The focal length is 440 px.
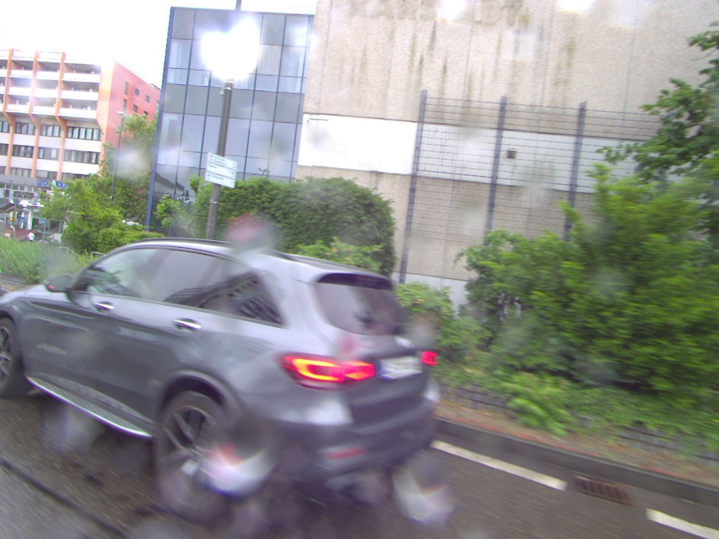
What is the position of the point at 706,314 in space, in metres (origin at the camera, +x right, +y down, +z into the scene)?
(3.95, 0.50, 5.01)

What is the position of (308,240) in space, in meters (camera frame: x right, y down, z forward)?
(-1.42, -0.78, 12.36)

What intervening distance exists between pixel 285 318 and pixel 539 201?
12.8 meters

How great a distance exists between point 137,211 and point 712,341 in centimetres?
4374

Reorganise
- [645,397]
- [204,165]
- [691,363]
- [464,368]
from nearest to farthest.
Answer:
1. [691,363]
2. [645,397]
3. [464,368]
4. [204,165]

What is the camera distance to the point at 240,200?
14.0m

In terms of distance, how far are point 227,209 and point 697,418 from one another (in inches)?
507

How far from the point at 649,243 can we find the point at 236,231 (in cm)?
1142

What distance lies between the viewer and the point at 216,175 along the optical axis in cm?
1039

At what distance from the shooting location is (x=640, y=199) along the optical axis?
19.3ft

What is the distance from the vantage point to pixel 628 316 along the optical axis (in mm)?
5325

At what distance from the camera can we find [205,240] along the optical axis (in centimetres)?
1487

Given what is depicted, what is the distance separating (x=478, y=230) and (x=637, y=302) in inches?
336

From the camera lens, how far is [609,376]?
5463 millimetres

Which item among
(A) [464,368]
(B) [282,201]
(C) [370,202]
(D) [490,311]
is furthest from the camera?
(B) [282,201]

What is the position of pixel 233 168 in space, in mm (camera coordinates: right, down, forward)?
(-3035, -2334, 10711)

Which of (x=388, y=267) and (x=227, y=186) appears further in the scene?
(x=388, y=267)

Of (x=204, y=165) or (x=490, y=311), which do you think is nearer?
(x=204, y=165)

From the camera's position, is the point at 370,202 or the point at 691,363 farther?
the point at 370,202

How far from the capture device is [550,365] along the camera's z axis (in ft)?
18.6

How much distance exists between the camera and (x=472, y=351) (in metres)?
6.46

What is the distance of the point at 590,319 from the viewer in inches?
218

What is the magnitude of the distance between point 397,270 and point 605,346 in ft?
29.3
